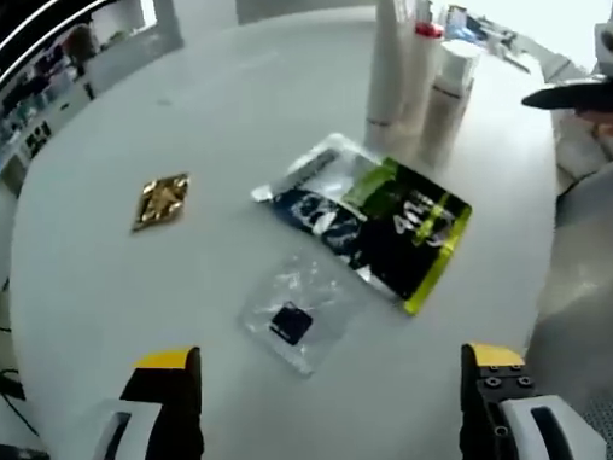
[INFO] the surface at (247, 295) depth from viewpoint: 17 centimeters.
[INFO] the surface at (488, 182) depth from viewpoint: 21 centimeters.
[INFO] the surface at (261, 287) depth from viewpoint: 17 centimeters.
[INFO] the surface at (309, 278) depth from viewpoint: 17 centimeters.
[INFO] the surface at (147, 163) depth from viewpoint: 27 centimeters.
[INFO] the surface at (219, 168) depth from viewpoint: 25 centimeters.
